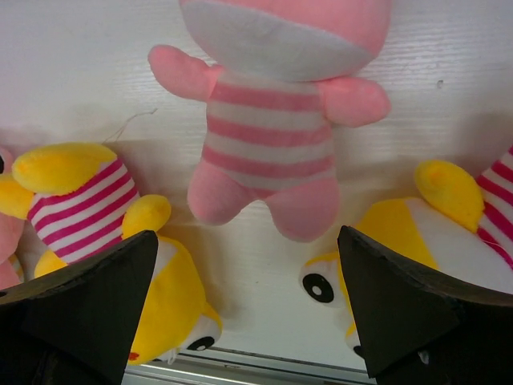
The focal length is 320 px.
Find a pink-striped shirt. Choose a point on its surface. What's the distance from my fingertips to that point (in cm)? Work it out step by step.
Where the fingertips would meet: pixel (246, 235), depth ≈ 14.9 cm
Pink-striped shirt: pixel (77, 224), depth ≈ 21.5 cm
Forward = object depth - fingertip depth = 21.5 - 14.9 = 6.6 cm
Right of the fingertips ≈ -11.8 cm
Down from the fingertips ≈ 0.1 cm
Total distance = √(forward² + right² + down²) = √(6.6² + (-11.8)² + 0.1²) = 13.5 cm
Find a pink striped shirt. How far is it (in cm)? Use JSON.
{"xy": [495, 180], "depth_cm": 16.5}
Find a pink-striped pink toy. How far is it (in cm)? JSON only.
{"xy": [287, 55], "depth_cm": 14.9}
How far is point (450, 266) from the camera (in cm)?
15.7
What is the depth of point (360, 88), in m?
0.16
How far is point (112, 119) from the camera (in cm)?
26.1
